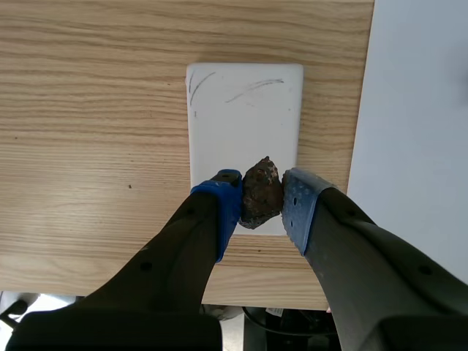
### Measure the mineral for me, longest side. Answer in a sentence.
The span of the mineral along its longest direction is 1.3 inches.

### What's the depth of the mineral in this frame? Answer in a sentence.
From the viewpoint of this photo, the mineral is 5.2 inches away.

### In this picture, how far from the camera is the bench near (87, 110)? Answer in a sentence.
The distance between the lens and the bench is 6.7 inches.

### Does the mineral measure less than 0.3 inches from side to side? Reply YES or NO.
NO

